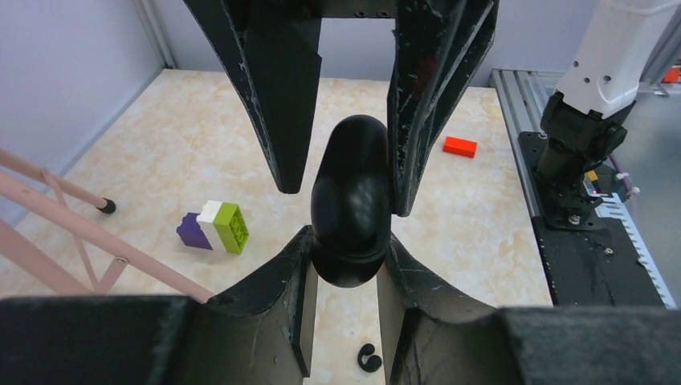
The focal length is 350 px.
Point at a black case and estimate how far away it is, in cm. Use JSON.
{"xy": [351, 201], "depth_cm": 10.3}
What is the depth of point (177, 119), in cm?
63.5
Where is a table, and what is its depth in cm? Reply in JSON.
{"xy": [161, 144], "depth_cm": 58.9}
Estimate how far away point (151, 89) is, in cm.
70.7
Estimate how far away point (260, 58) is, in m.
0.12
